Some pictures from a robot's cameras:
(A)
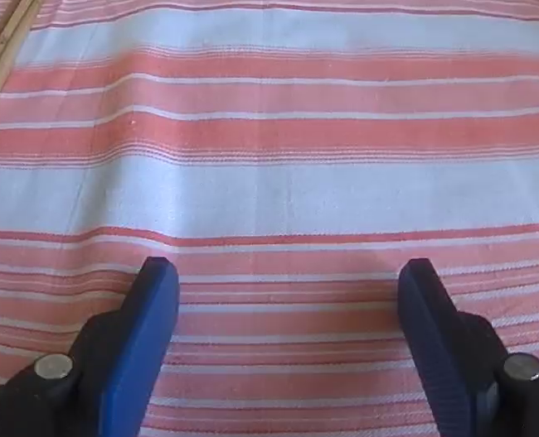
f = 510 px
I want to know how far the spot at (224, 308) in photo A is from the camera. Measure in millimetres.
125 mm
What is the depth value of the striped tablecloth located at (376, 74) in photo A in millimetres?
172 mm
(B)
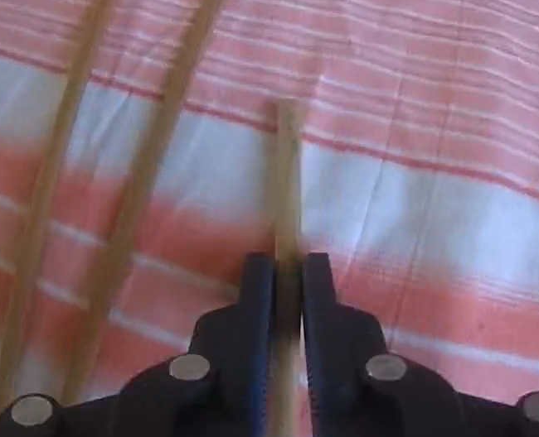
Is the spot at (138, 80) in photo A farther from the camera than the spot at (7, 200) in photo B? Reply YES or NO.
YES
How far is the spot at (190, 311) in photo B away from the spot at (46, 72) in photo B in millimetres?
91 mm
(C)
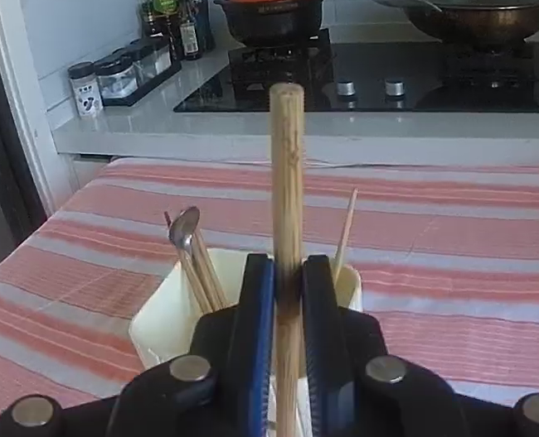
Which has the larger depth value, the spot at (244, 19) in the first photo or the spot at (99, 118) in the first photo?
The spot at (244, 19) in the first photo
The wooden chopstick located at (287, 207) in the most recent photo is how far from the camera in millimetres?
136 mm
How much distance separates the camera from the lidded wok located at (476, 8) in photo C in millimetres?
750 mm
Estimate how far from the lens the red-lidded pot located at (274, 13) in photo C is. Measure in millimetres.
937 mm
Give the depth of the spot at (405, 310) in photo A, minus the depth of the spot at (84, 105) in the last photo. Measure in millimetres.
-874 mm
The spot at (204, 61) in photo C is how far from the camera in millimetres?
1236 mm
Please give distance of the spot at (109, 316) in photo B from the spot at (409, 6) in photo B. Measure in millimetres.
131 mm
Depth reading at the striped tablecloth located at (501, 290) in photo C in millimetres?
513 mm
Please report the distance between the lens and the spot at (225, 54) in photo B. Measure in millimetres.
149 mm
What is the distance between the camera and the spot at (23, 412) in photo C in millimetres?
71 mm
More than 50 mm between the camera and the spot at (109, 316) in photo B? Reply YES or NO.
YES
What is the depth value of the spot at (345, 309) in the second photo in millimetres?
102 mm
